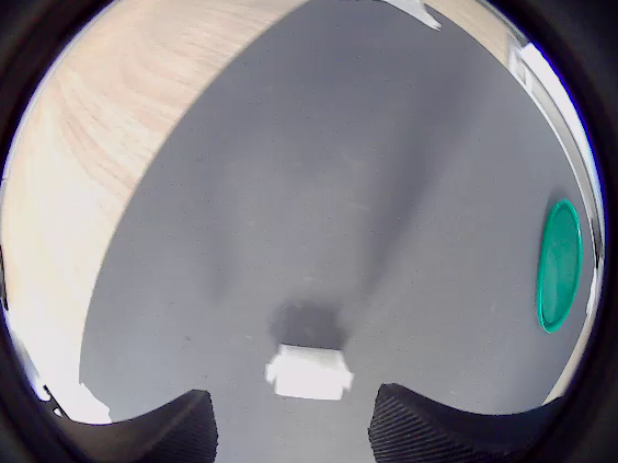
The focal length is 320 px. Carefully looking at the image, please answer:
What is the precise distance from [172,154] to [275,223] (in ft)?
0.175

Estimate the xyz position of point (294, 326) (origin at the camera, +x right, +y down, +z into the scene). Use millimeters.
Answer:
(-6, 37, 116)

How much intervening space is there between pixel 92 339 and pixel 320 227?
142 millimetres

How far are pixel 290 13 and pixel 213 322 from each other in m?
0.153

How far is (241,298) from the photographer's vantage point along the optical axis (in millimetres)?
116

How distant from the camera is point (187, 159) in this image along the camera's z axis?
0.114m

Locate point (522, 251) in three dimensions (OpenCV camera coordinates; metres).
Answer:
(0.110, 0.009, 0.117)

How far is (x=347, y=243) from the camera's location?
4.56 inches

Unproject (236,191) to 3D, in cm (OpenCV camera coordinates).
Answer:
(-2.7, -1.5, 11.5)

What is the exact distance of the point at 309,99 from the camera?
0.114m

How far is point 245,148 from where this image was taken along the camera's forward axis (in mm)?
115

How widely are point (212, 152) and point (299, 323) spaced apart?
0.247 ft

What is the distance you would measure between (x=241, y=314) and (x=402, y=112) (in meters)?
0.106

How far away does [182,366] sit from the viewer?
0.382 ft

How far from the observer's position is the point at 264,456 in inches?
4.66

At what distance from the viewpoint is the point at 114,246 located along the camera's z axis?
115 mm

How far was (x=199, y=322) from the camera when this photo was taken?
0.116m

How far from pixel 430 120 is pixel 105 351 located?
0.200m
